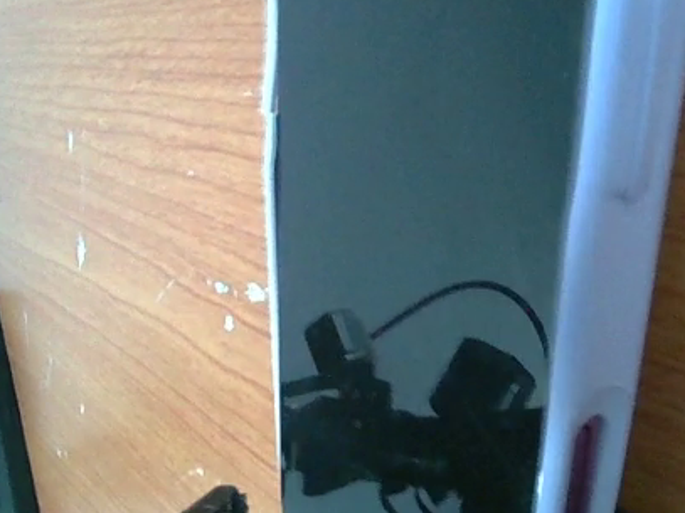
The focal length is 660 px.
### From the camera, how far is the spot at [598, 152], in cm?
6.5 cm

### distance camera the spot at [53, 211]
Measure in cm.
25.8 cm

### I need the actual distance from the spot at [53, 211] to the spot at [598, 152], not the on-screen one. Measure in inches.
9.3 in

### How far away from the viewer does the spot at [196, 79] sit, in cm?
16.1 cm

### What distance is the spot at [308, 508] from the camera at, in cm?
11.7 cm

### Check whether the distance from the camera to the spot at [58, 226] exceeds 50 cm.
no

